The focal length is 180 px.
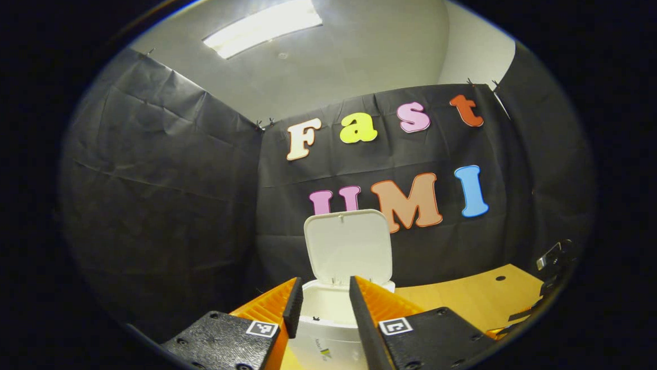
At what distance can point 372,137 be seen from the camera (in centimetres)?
96.6

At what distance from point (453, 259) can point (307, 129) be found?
3.998 feet

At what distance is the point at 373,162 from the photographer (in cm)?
92.6

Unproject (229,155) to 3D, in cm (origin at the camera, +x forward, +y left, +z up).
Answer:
(90.0, 57.0, 20.0)

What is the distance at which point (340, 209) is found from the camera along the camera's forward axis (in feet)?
3.079

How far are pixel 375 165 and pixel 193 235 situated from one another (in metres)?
0.984

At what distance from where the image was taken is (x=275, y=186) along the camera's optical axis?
110.0cm

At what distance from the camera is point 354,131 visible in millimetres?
1010

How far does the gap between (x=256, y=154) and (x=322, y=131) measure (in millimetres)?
496

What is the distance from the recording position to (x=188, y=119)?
0.605m

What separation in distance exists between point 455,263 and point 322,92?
2.508 meters

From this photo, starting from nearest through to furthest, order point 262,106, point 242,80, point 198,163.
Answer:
point 198,163
point 242,80
point 262,106

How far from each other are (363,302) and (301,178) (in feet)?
3.253

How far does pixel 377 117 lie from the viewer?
971 millimetres

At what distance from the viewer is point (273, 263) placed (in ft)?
3.308

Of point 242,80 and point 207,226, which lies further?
point 242,80

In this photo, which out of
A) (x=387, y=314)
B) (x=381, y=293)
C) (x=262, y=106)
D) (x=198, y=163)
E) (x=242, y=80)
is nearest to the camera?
(x=387, y=314)

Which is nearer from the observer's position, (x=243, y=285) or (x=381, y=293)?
(x=381, y=293)

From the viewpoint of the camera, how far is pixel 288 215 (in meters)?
1.033

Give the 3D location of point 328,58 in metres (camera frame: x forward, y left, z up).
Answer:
(1.570, -0.016, 1.669)

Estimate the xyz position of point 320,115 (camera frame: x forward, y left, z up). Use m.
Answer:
(1.113, 0.052, 0.532)

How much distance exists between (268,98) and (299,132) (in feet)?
4.761

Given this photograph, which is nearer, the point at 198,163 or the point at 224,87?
the point at 198,163
